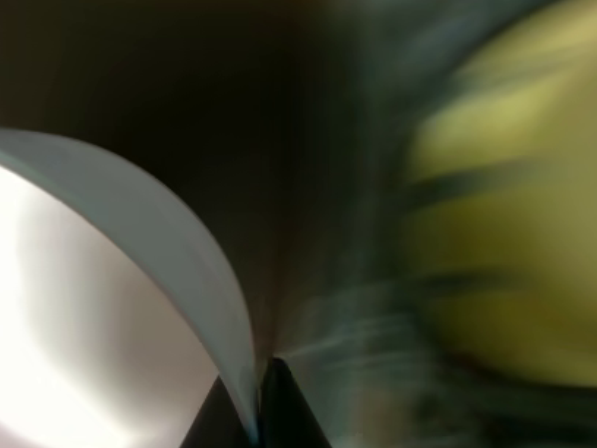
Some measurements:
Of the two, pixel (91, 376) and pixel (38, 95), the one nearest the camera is pixel (91, 376).
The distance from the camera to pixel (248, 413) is 7.4 cm.
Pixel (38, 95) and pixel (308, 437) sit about 28.5 cm from each other.
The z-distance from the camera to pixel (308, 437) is 6.4 cm.
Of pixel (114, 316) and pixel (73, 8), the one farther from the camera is pixel (73, 8).
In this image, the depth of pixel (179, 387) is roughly 13.3 cm.
